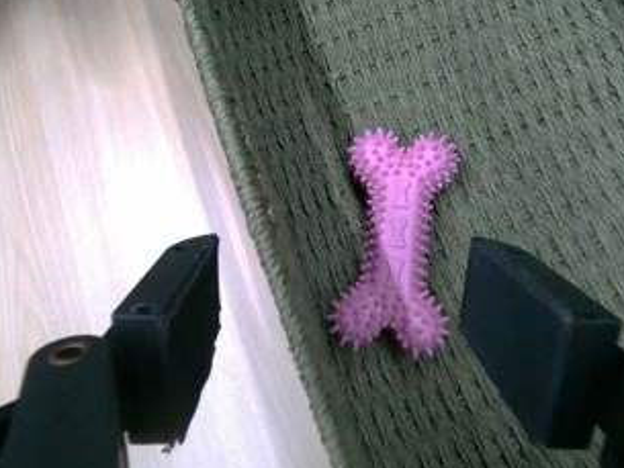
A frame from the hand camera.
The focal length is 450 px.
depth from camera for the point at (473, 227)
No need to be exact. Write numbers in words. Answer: twenty-five centimetres
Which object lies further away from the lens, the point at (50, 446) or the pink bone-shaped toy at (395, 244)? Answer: the pink bone-shaped toy at (395, 244)
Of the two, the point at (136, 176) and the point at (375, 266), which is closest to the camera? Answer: the point at (375, 266)
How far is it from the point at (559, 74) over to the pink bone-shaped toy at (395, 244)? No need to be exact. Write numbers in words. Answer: fifteen centimetres
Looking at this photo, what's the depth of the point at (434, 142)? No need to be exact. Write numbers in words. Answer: twenty-four centimetres
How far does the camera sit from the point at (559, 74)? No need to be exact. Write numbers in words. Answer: twenty-six centimetres
